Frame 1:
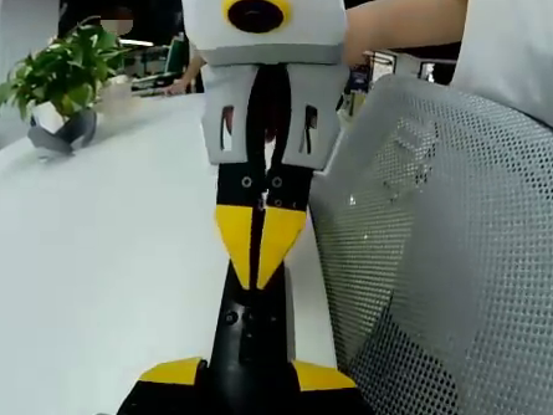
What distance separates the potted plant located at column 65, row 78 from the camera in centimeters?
around 38.3 centimetres
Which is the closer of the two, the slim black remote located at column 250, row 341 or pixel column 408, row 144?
the slim black remote located at column 250, row 341
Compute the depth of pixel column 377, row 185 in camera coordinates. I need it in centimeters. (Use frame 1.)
around 20.9 centimetres
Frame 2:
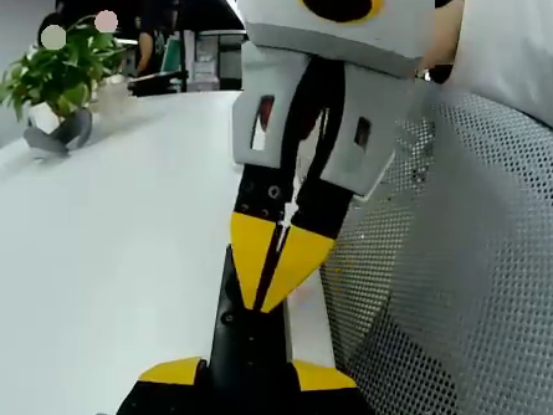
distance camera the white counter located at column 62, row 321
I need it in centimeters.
around 12.0 centimetres
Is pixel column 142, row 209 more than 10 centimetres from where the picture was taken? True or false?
true
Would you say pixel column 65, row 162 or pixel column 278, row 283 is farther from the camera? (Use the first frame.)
pixel column 65, row 162
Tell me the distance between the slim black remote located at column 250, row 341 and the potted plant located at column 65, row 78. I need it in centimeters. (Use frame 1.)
around 62.6 centimetres
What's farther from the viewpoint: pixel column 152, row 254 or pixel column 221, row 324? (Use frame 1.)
pixel column 152, row 254
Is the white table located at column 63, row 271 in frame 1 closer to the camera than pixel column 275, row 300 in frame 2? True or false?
false
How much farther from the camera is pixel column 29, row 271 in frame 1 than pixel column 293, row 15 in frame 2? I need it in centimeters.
6.5 centimetres
